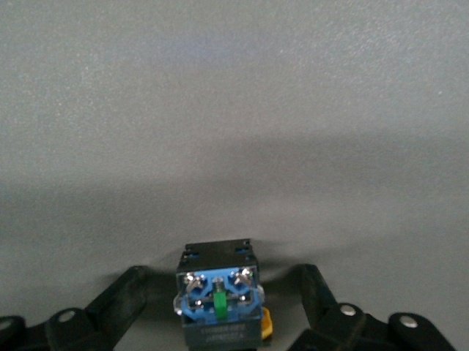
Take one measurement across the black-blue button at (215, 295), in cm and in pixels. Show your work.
True span: about 3.8 cm
Endpoints: (175, 298), (263, 293)
Span in pixels = sqrt((263 - 175)^2 + (298 - 293)^2) = 88 px
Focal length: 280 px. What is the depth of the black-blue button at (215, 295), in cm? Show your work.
Depth = focal length * true span / span in pixels = 280 * 3.8 / 88 = 12.1 cm
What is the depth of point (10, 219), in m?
0.132
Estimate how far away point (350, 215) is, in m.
0.142
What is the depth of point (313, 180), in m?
0.138
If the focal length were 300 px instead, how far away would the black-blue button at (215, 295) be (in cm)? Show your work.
Depth = focal length * true span / span in pixels = 300 * 3.8 / 88 = 13.0 cm
